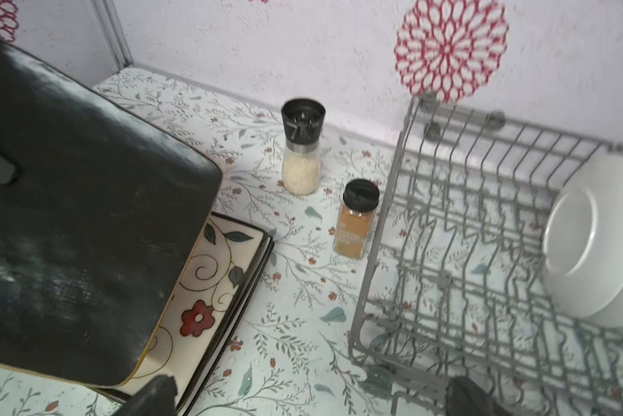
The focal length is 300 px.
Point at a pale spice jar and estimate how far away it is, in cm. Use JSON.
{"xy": [361, 195], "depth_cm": 35.2}
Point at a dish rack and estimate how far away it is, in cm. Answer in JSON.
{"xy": [455, 311], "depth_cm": 38.4}
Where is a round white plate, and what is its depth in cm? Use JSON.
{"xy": [594, 235], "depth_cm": 31.9}
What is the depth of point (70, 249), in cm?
23.7
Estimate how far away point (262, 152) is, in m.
0.553
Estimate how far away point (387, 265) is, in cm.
41.8
